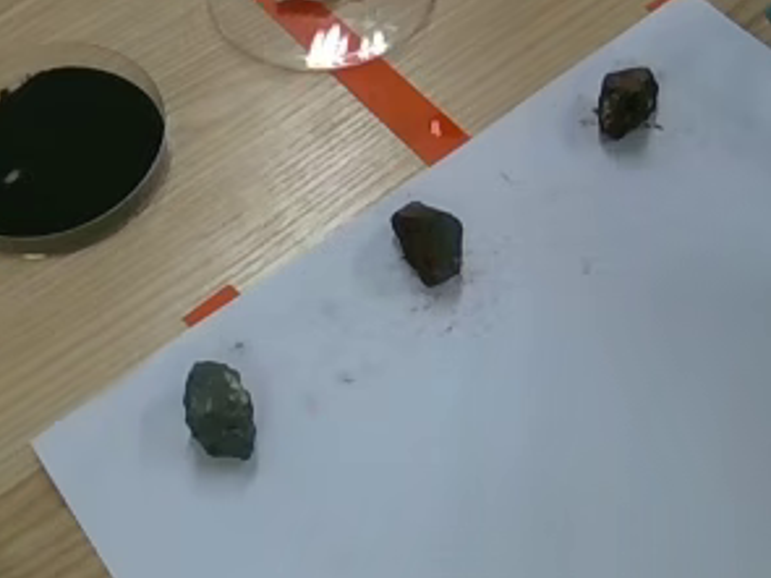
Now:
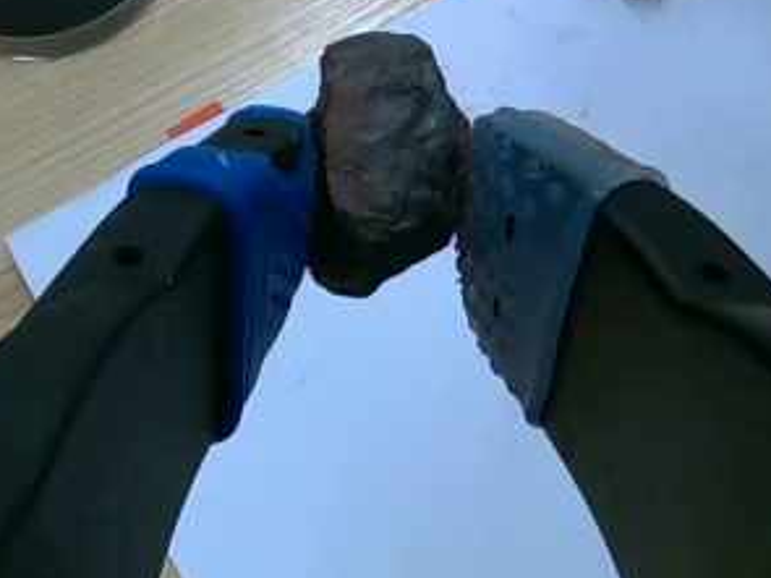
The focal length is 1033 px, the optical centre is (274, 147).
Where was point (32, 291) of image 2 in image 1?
[62, 495]
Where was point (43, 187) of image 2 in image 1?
[64, 385]
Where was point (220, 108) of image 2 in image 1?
[235, 291]
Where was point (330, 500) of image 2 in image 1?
out of view
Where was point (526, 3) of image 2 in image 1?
[516, 166]
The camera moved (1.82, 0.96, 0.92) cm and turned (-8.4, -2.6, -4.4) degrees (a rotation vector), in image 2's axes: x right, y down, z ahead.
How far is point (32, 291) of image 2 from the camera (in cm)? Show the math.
Same point in image 1: (62, 495)
Lens distortion: small
With the camera's turn undone = (62, 495) rotated by (8.4, 2.6, 4.4) degrees = (98, 317)
Shift in x = 98 - 32 = 66 px
Pixels from centre = 98 - 274 = -176 px
Depth = (focal length × move right - pixels from centre × move ahead) / shift = (1033 × 1.82 - (-176) × 0.92) / 66 = (1880.06 - (-161.92)) / 66 = 2041.98 / 66 = 30.9 cm
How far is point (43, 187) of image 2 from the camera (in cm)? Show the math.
Same point in image 1: (64, 385)
Lens distortion: small
With the camera's turn undone = (64, 385) rotated by (8.4, 2.6, 4.4) degrees = (105, 214)
Shift in x = 105 - 43 = 62 px
Pixels from centre = 105 - 274 = -169 px
Depth = (focal length × move right - pixels from centre × move ahead) / shift = (1033 × 1.82 - (-169) × 0.92) / 62 = (1880.06 - (-155.48)) / 62 = 2035.54 / 62 = 32.8 cm
